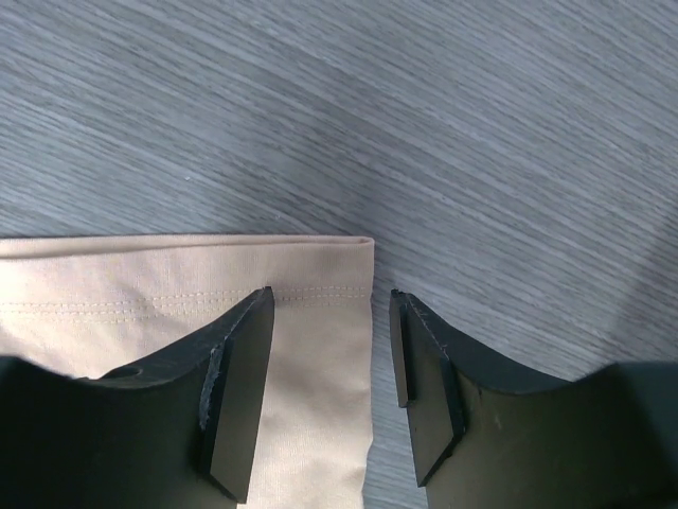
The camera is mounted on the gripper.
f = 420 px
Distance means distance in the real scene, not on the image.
### What is the Euclidean distance between the spot at pixel (167, 101) and the spot at pixel (430, 319)? Tell me briefly.
112 mm or so.

### Find the distance between the spot at pixel (97, 150) and the spot at pixel (296, 159). Tell me briefly.
About 67 mm.

### Tell me the distance between the camera and the spot at pixel (296, 159). Tell me briefly.
Around 150 mm.

